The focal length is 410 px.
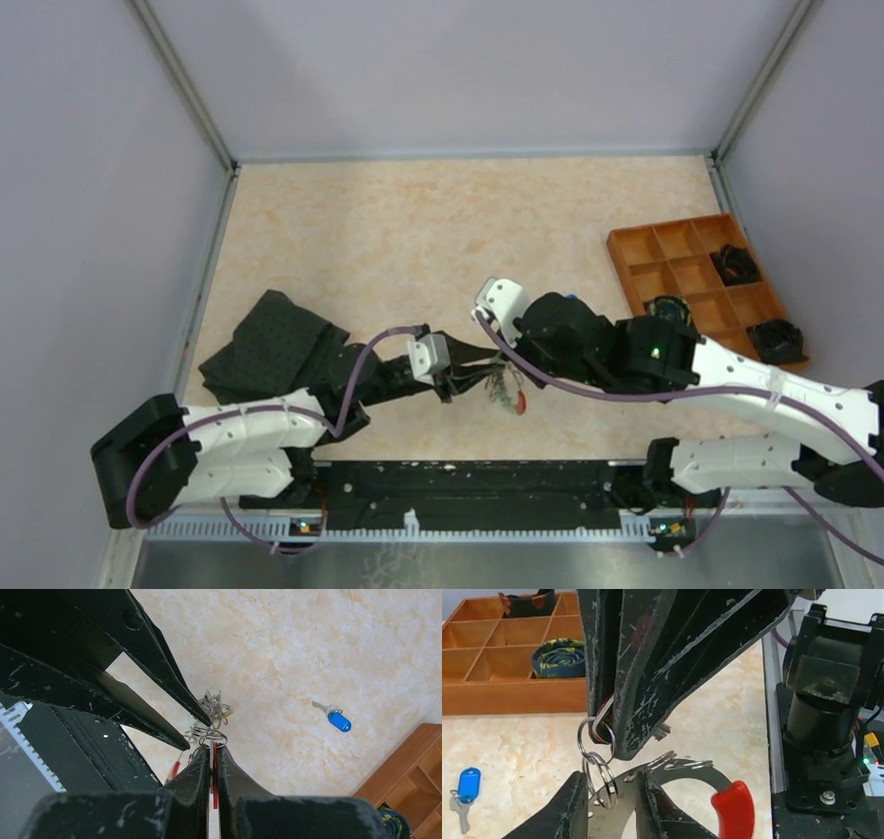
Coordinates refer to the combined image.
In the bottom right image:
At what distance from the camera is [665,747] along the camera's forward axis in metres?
0.467

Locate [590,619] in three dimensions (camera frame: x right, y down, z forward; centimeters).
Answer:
(-2.2, -2.8, 12.2)

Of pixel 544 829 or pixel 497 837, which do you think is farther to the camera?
pixel 497 837

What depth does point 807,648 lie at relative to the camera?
366 mm

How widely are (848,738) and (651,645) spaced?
1.212ft

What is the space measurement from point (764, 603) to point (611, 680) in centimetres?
5.5

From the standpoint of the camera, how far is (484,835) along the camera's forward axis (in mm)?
373

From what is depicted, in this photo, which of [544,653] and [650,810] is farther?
[544,653]

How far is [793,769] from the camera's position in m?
0.430

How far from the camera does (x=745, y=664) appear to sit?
59.5 centimetres

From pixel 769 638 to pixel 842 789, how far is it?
0.996 ft

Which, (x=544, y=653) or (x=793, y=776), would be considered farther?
(x=544, y=653)

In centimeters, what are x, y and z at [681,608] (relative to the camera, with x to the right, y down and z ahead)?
(0.5, -3.1, 12.2)

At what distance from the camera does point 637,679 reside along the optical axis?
12.2 centimetres

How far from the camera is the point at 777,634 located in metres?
0.646

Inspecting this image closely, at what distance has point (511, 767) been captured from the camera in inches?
17.42

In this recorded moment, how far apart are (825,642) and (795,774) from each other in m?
0.136

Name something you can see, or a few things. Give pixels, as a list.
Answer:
- keyring [609,786]
